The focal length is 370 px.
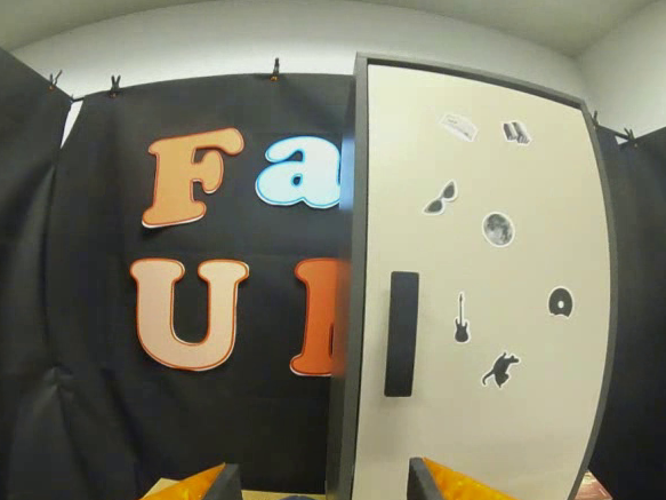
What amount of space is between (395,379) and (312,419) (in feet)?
1.797

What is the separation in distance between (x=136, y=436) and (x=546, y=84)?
196.8cm

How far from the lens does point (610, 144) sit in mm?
1026

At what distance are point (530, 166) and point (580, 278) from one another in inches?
6.99

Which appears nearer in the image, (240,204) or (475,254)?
(475,254)

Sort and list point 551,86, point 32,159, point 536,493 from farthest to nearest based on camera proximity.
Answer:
point 551,86
point 32,159
point 536,493

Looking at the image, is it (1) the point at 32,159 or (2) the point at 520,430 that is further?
(1) the point at 32,159

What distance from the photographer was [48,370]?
71.7cm

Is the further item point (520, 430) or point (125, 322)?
point (125, 322)

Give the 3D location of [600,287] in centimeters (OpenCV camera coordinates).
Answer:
(36.4, 4.1, 39.9)

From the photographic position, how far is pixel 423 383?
369mm

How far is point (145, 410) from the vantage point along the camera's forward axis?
30.81 inches

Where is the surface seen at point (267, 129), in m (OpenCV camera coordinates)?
(-0.180, -0.393, 0.984)

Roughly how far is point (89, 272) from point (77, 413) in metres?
0.448

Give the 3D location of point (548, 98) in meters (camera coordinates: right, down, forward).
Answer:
(0.326, -0.278, 0.448)

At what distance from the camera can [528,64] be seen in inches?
45.37

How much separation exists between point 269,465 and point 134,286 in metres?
0.638

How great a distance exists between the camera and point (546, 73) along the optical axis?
1151mm

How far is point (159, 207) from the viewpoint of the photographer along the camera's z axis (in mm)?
904

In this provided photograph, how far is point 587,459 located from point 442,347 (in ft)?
1.119

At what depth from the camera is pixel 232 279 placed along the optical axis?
0.859 meters

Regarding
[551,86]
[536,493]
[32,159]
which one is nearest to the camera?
[536,493]

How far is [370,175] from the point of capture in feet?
1.347
